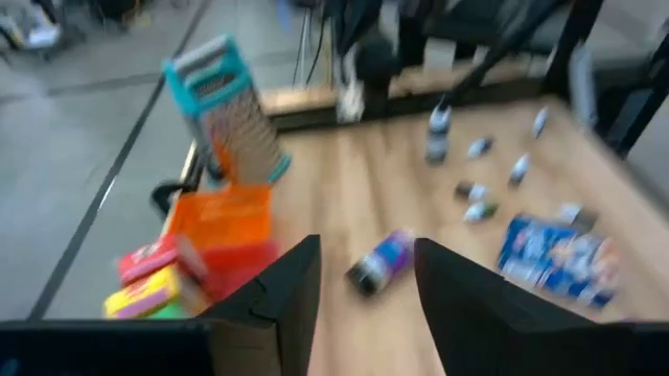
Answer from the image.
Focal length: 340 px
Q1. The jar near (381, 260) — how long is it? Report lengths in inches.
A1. 4.1 in.

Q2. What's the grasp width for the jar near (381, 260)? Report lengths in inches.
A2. 1.9 in.

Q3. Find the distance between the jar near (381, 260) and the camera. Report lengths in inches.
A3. 17.1 in.

